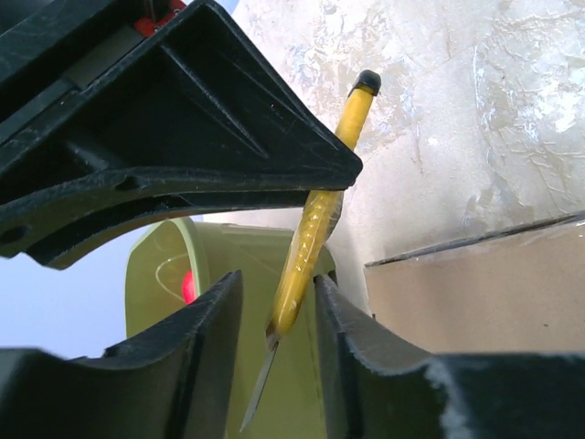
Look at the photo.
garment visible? no
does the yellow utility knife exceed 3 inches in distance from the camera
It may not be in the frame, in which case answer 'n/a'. yes
